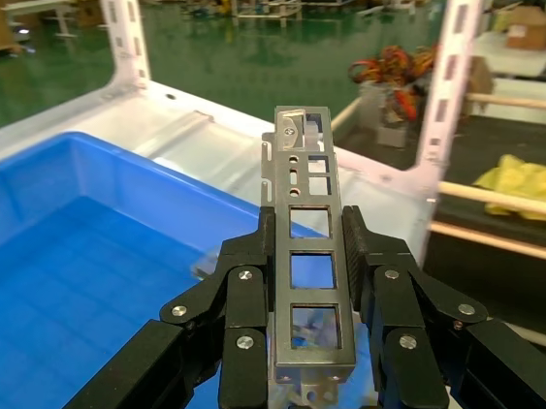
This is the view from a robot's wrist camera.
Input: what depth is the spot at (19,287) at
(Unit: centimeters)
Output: 35.7
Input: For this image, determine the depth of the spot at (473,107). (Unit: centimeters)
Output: 151.6
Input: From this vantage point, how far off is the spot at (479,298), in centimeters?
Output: 124.3
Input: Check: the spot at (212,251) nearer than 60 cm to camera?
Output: Yes
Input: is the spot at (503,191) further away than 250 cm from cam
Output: No
